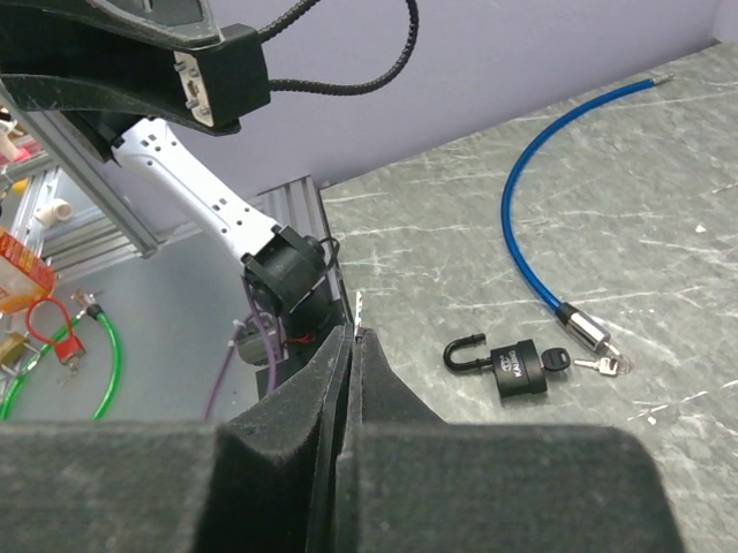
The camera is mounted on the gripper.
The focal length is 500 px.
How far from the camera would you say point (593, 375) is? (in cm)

51.9

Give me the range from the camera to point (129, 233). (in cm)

80.5

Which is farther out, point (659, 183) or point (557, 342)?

point (659, 183)

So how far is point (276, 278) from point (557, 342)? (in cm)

31.6

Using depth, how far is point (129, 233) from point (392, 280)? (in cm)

44.5

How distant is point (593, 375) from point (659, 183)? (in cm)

29.8

